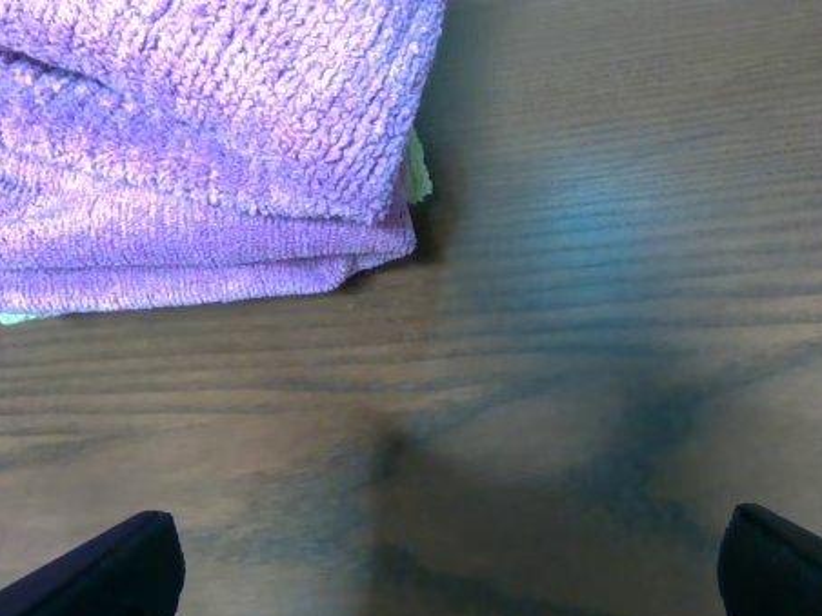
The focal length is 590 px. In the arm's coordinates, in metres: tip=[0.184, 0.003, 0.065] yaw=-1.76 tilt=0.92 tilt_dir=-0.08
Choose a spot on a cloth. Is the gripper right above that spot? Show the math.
Cloth: pixel (130, 155)
Where the gripper would land: (473, 571)
Offset right in the image: about -0.071 m
Offset up in the image: about 0.082 m
Image right, in the arm's axes = (cos(yaw), sin(yaw)) = (cos(-1.76), sin(-1.76)) = (-0.188, -0.982)
Image up, in the arm's axes = (-sin(yaw), cos(yaw)) = (0.982, -0.188)
Move = offset right * image right + offset up * image up = -0.071 * (-0.188, -0.982) + 0.082 * (0.982, -0.188) = (0.094, 0.054) m
New position = tip + move = (0.184, 0.003) + (0.094, 0.054) = (0.278, 0.057) m
Distance to move = sqrt(0.094^2 + 0.054^2) = 0.108 m
Lined up (within 0.02 m)? 0.108 >= 0.02, so no
